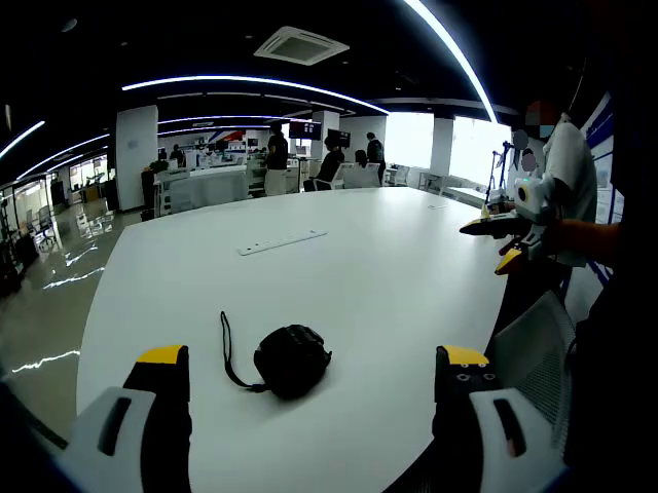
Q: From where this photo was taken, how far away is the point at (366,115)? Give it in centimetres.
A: Roughly 622.0 centimetres from the viewpoint.
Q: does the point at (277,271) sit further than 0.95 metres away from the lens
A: no
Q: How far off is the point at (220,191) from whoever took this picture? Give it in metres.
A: Depth: 1.065 metres.
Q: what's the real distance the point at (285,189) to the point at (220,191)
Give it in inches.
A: I get 90.8 inches.
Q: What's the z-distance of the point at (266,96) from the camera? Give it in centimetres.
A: 450.2 centimetres or so.
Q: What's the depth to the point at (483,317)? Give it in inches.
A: It's about 14.1 inches away.
